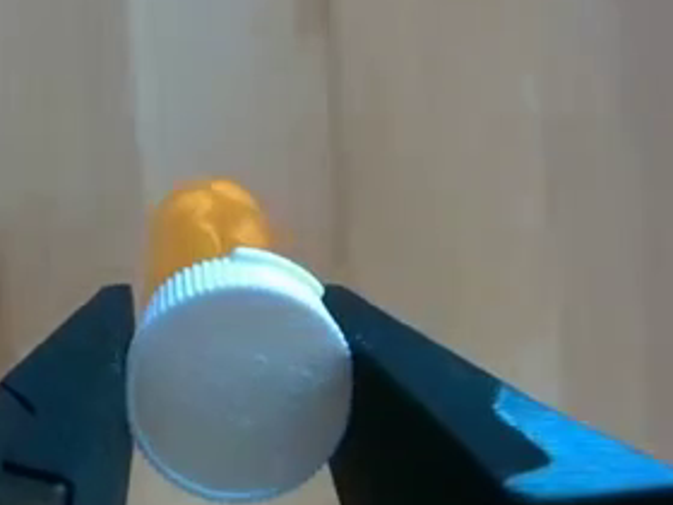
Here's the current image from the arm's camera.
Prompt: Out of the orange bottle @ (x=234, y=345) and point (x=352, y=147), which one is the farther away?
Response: Point (x=352, y=147) is deeper.

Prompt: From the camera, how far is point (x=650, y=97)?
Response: It's 18.3 cm away.

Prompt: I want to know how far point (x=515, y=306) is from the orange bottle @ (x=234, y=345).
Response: My estimate is 11.0 cm.

